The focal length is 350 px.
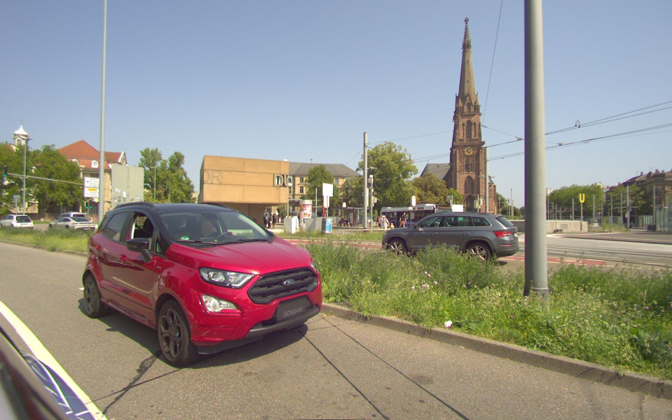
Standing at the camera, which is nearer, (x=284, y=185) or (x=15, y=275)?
(x=15, y=275)

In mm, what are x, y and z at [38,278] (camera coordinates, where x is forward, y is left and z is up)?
(8213, 6871, -1596)

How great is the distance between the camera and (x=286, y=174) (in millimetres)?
39474

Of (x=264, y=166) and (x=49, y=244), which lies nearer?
(x=49, y=244)

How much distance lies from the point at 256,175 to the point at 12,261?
90.0 ft

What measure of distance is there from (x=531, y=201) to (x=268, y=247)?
3.91 m

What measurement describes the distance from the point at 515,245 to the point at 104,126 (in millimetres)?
16555

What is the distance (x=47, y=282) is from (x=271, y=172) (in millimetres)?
31612

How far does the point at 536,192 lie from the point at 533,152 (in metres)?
0.57

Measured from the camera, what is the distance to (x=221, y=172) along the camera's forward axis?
3686 cm

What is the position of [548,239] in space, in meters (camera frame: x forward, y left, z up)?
(5.02, -3.13, -0.43)

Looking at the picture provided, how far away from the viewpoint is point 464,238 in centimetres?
1115

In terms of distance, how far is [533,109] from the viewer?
5.20 m

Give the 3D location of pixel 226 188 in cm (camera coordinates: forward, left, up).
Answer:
(3696, 1100, 212)

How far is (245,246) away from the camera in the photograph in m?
3.91

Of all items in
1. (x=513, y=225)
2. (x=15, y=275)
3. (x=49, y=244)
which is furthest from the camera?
(x=49, y=244)

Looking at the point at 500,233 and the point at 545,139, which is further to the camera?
the point at 500,233

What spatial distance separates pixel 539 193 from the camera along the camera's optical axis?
5075 mm

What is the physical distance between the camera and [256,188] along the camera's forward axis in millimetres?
38155

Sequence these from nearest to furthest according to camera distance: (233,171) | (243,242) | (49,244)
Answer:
(243,242) → (49,244) → (233,171)

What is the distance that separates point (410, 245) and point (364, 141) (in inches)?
522

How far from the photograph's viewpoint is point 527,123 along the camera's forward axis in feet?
17.0

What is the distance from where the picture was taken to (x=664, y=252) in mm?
15607
